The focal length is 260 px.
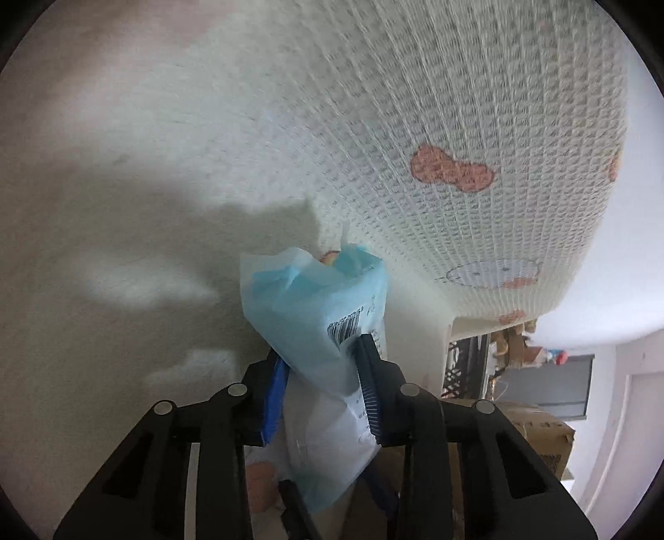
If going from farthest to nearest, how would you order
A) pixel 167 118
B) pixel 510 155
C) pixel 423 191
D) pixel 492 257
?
pixel 492 257 > pixel 423 191 > pixel 510 155 > pixel 167 118

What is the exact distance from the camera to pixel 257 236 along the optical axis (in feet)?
0.393

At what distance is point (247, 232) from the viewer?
0.379 ft

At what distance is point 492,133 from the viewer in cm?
9.2

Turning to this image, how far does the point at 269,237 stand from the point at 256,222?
0.012m

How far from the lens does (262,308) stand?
91 mm

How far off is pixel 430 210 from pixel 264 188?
112mm

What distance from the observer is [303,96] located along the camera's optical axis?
3.70 inches

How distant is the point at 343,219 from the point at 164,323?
0.126 meters

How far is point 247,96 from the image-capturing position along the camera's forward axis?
9.0 cm

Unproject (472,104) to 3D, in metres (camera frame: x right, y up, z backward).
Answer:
(0.066, 0.079, -0.081)

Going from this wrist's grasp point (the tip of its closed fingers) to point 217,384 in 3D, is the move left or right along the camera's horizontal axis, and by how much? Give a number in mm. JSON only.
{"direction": "left", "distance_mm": 50}

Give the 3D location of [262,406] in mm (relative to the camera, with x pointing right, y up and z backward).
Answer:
(-20, -40, -73)

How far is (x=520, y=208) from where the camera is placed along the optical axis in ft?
0.445

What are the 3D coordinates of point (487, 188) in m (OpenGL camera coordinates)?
(0.101, 0.057, -0.130)

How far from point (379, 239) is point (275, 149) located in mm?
118

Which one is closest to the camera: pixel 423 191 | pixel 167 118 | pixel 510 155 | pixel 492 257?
pixel 167 118

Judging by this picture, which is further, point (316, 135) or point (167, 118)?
point (316, 135)

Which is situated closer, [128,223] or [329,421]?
[128,223]

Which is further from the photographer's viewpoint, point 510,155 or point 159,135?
point 510,155

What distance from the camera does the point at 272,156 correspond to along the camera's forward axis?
0.114 m

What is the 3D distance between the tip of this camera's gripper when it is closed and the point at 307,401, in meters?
0.032

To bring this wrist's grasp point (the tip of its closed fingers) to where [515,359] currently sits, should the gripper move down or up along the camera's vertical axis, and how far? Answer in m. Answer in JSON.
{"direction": "down", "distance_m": 0.241}

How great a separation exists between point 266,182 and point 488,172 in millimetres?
125

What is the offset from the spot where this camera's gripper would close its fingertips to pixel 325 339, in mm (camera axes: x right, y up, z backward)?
(0, 12, 34)

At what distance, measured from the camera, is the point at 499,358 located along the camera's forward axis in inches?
28.02
